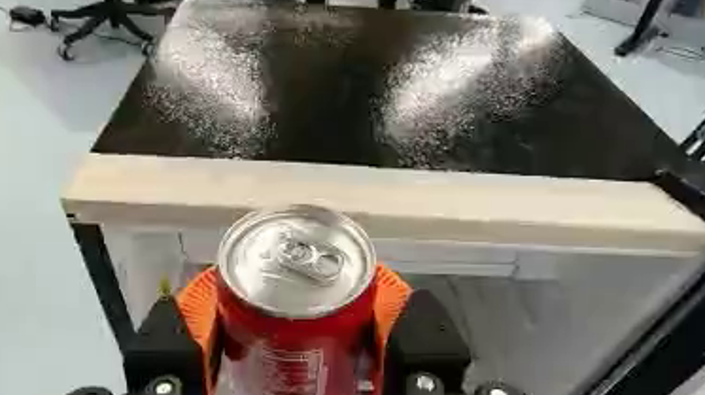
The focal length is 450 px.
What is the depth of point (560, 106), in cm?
40.8
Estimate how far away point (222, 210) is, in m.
0.285
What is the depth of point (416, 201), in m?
0.298
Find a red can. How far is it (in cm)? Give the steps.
Pixel: (297, 265)
Edge pixels: (225, 336), (361, 336)
Apparent size = 361 − 225 = 136 px
Physical size ≈ 4.9 cm
Distance = focal length × physical size / apparent size = 450 × 4.9 / 136 = 16.2 cm
